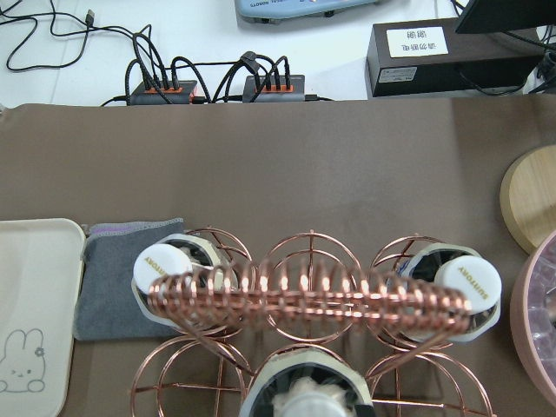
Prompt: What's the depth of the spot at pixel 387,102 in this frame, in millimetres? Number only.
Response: 503

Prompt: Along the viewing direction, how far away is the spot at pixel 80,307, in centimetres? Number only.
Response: 42.0

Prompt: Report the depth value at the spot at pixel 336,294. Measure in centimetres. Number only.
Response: 15.7

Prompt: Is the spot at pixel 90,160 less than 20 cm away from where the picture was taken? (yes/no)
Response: No.

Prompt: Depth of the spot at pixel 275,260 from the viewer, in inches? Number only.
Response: 17.4

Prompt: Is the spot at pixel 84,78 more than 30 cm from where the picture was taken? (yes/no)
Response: Yes.

